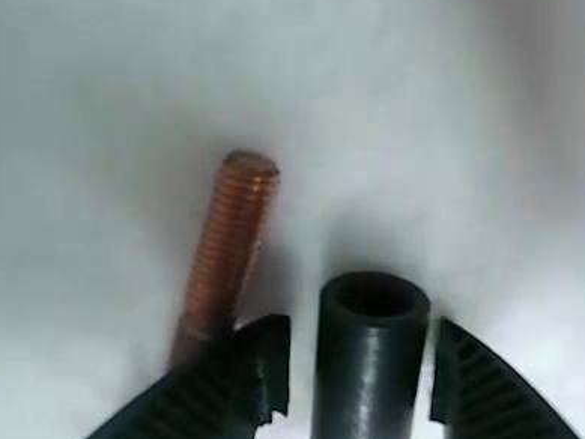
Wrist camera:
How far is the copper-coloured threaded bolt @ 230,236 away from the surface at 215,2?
Around 0.037 metres.
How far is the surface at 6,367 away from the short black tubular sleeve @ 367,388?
Around 0.071 metres.
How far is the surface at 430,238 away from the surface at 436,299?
Around 0.013 metres.
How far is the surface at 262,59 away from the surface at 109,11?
Around 0.024 metres.
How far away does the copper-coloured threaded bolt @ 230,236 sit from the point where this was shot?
0.114 metres from the camera.
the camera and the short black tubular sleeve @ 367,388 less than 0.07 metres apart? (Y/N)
N.
